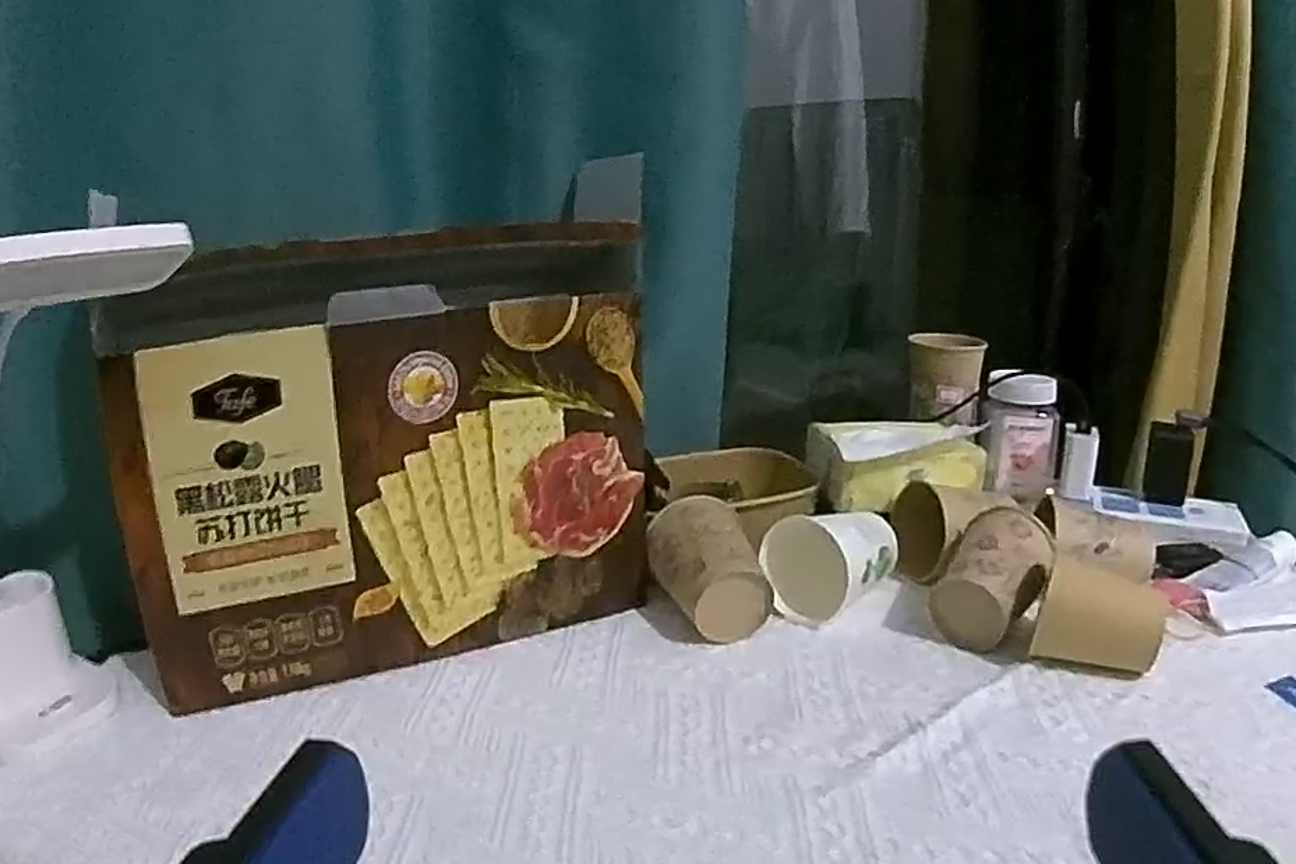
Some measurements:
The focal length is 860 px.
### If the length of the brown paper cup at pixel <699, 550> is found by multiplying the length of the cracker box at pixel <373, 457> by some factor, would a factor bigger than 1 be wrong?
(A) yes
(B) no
(A)

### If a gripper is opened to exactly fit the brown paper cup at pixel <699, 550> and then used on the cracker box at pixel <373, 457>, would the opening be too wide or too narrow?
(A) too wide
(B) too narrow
(B)

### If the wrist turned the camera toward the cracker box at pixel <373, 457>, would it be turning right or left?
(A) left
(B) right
(A)

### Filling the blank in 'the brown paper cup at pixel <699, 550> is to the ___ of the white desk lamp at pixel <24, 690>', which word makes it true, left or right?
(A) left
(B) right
(B)

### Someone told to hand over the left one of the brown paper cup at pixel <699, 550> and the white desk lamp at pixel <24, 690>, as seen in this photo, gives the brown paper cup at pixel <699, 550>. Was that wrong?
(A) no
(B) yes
(B)

